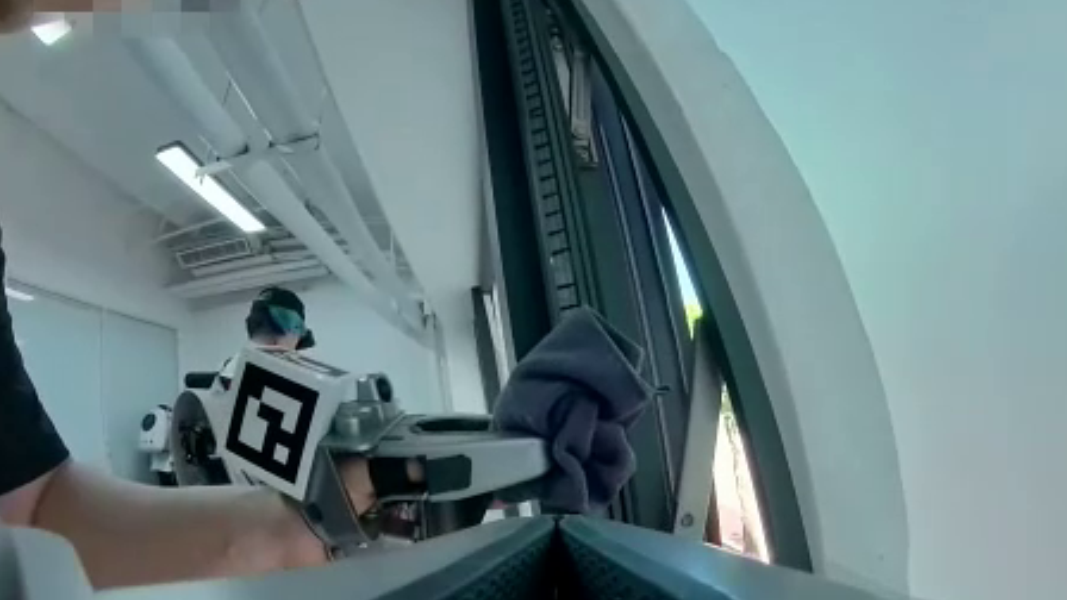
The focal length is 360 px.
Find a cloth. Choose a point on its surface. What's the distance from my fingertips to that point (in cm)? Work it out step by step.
Where the fingertips would meet: pixel (545, 515), depth: about 10.7 cm
Cloth: pixel (575, 396), depth: about 19.7 cm
Forward = object depth - fingertip depth = 19.7 - 10.7 = 9.0 cm
Right of the fingertips: about 1.1 cm
Down from the fingertips: about -2.6 cm
Distance = sqrt(forward^2 + right^2 + down^2) = sqrt(9.0^2 + 1.1^2 + (-2.6)^2) = 9.4 cm
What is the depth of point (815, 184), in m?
0.186
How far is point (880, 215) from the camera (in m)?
0.154
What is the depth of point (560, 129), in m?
0.249
